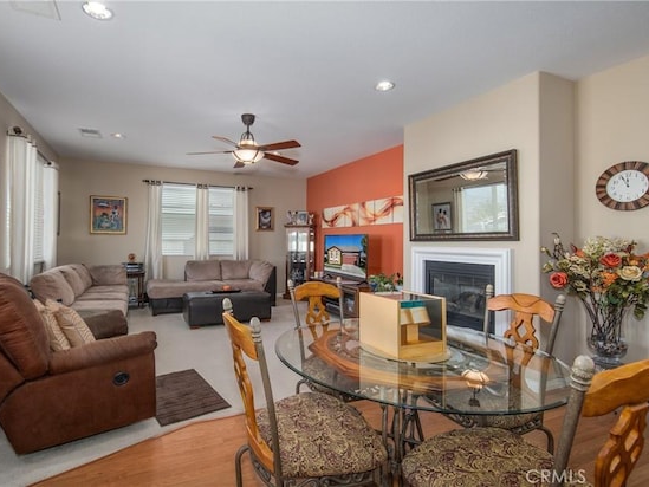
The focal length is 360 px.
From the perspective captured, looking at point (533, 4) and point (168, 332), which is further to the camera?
point (168, 332)

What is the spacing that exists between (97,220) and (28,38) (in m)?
4.41

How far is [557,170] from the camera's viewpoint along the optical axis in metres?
3.13

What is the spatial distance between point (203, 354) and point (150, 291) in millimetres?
2412

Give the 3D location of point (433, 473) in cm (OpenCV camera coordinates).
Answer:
(38, 80, 127)

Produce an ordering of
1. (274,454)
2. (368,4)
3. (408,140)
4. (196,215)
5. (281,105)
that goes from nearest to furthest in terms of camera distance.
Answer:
1. (274,454)
2. (368,4)
3. (281,105)
4. (408,140)
5. (196,215)

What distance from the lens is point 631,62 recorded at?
291 cm

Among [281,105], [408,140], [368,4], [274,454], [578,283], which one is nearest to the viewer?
[274,454]

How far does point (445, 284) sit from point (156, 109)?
3604 millimetres

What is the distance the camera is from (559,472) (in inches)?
37.4

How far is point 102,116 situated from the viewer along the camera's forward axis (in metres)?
3.96

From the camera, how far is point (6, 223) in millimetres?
3350

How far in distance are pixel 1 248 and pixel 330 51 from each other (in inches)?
139

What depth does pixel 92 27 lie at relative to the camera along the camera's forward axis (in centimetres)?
231

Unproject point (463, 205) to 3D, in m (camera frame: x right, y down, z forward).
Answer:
(1.40, -0.39, 3.67)

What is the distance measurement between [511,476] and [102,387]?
213 cm

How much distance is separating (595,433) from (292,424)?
6.99 feet

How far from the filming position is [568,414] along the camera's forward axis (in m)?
0.92

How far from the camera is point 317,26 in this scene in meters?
2.34

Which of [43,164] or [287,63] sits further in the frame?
[43,164]

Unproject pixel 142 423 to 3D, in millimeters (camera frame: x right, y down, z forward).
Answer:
(-1212, 1198, 2321)

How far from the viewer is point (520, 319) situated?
7.48 ft
